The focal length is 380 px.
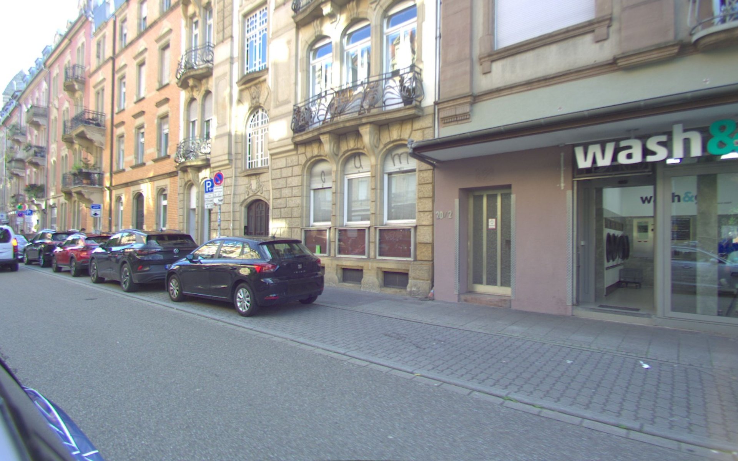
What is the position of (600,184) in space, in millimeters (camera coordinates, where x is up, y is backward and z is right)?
(794, -7080, 4378)

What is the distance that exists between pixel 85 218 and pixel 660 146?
29975mm

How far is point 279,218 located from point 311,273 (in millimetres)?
5199

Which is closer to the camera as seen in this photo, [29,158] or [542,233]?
[542,233]

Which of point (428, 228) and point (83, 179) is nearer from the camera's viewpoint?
point (428, 228)

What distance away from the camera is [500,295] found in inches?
309

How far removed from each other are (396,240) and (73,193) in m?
23.4

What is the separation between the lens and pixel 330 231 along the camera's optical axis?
1081cm

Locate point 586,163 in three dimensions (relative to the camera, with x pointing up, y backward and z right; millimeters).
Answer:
(1029, -6173, 3591)

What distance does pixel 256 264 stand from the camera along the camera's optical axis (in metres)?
6.83

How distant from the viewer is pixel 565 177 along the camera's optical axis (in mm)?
6789

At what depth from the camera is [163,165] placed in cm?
1809

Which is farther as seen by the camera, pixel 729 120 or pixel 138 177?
pixel 138 177

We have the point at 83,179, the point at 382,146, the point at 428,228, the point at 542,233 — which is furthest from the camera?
the point at 83,179

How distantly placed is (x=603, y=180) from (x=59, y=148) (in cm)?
3783

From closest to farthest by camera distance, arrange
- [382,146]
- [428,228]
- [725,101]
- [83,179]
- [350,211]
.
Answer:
1. [725,101]
2. [428,228]
3. [382,146]
4. [350,211]
5. [83,179]

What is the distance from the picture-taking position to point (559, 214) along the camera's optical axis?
6839 millimetres

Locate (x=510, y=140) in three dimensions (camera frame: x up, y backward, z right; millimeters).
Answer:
(1516, -6733, 2582)

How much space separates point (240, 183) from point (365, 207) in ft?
19.2

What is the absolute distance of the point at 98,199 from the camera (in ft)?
75.5

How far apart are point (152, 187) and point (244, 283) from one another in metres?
14.6

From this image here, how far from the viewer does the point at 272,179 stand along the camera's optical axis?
12494 millimetres

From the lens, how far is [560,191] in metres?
6.83
